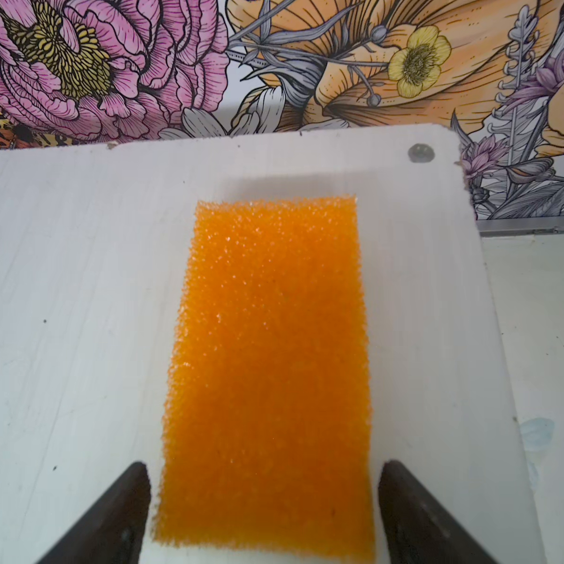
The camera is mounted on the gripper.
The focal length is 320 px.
Hand frame: the single orange foam sponge located at 266,341's up/down offset from the tool axis (millimetres)? -> 26 millimetres up in the wrist view.
How far ahead, along the approach direction, is the single orange foam sponge located at 266,341 from the gripper fingers (millimetres)? -> 29 millimetres from the fingertips.
